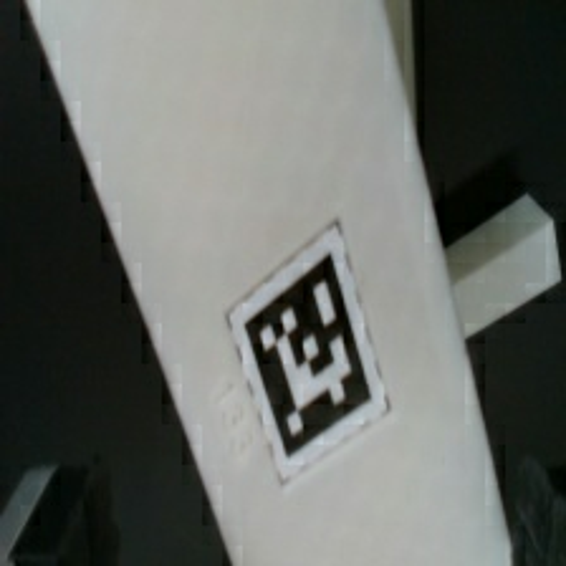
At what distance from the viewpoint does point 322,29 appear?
0.235 ft

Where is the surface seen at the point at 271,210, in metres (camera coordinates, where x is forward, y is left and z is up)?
(0.079, 0.003, 0.008)

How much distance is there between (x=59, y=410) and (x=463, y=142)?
293 millimetres

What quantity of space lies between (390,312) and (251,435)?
3.4 centimetres

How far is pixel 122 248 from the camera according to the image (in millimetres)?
84

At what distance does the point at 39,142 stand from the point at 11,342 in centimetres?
9.0

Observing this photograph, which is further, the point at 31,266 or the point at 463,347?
the point at 31,266

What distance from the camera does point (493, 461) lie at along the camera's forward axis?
0.27m

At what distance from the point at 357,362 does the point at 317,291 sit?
12 millimetres

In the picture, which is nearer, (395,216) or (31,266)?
(395,216)

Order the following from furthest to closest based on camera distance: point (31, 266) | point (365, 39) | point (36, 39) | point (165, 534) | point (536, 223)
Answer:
1. point (165, 534)
2. point (31, 266)
3. point (36, 39)
4. point (536, 223)
5. point (365, 39)

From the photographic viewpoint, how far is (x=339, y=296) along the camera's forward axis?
0.08m

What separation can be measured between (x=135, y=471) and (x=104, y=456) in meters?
0.02

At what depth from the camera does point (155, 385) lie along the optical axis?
283 millimetres

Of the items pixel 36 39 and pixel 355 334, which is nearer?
pixel 355 334

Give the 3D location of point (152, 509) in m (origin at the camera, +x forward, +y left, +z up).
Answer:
(0.306, 0.103, -0.099)

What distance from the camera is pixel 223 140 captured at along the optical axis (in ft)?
0.25

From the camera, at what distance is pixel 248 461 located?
90 millimetres

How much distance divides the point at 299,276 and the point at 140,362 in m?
0.23

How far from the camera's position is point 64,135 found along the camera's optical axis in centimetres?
25.1

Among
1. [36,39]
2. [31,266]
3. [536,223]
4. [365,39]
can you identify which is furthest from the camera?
[31,266]

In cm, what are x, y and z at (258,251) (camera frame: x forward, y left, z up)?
(8.1, 0.6, 0.3)

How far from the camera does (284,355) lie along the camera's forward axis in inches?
3.34
